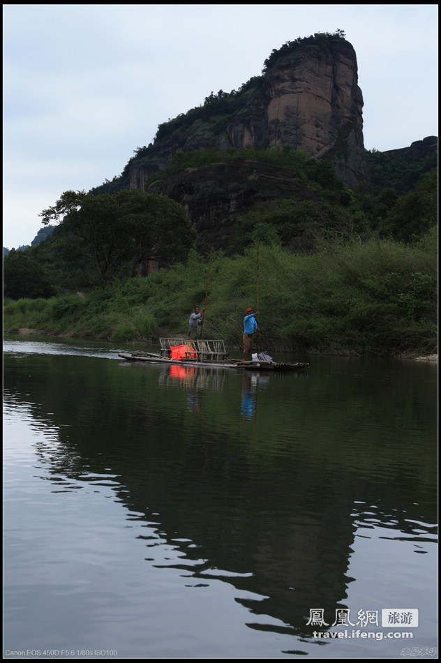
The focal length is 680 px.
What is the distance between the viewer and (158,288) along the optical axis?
53.0 m

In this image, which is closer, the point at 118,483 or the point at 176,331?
the point at 118,483

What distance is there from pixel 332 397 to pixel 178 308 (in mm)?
31657

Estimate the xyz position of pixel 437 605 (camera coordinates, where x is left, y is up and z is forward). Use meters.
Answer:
(-1.32, -1.66, 4.12)

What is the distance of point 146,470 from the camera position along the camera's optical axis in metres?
7.21

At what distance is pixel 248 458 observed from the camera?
7973 millimetres

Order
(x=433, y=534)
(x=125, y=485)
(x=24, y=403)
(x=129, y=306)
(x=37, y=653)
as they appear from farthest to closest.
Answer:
(x=129, y=306)
(x=24, y=403)
(x=125, y=485)
(x=433, y=534)
(x=37, y=653)

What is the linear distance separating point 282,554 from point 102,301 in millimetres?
52395

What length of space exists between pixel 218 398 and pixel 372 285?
19.2m

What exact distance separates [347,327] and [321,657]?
95.8 feet

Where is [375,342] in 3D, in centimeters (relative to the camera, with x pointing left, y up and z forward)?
(-727, -51, 3181)

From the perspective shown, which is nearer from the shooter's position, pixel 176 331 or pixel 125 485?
pixel 125 485

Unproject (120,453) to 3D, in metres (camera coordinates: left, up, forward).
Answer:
(1.18, -1.45, 8.04)

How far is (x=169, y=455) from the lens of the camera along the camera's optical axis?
7.99 meters

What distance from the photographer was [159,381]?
17.4m

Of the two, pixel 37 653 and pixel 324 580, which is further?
pixel 324 580

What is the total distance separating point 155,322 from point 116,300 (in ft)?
40.1

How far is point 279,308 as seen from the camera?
113 ft

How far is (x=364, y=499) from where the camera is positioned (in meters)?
6.49

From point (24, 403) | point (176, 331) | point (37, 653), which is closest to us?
point (37, 653)

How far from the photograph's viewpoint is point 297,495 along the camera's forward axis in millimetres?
6465

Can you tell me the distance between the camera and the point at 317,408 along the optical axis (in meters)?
12.6

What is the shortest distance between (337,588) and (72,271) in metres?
65.6
